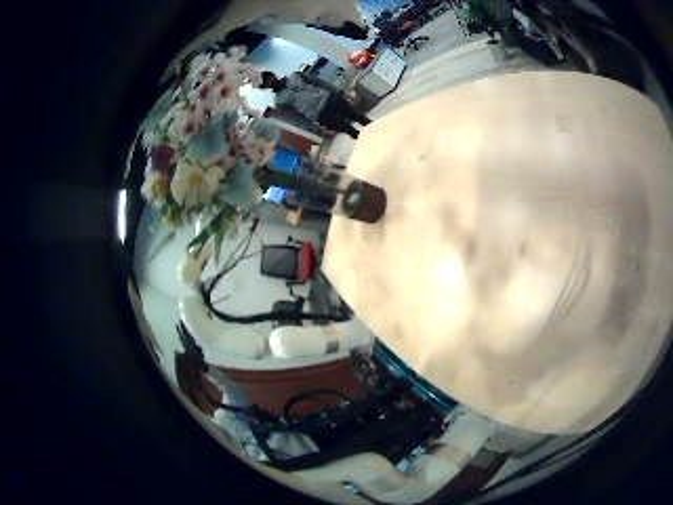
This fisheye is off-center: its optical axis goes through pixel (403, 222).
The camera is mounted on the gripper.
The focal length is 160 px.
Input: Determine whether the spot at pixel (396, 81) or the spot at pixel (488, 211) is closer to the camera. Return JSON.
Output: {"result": "spot at pixel (488, 211)"}
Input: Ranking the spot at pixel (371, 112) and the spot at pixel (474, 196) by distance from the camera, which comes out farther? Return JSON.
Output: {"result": "spot at pixel (371, 112)"}
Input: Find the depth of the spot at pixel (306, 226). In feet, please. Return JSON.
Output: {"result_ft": 8.2}
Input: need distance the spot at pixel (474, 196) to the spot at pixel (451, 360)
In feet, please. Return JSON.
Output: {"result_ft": 1.1}
